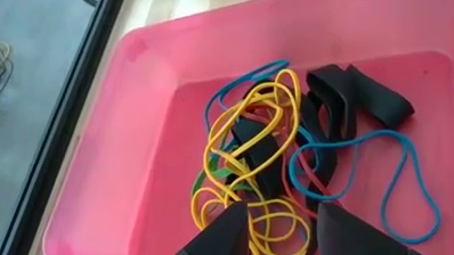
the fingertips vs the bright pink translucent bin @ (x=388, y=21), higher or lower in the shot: lower
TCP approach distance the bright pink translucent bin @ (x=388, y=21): 15.3 cm
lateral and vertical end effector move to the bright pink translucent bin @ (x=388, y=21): right 7.7 cm, up 5.5 cm
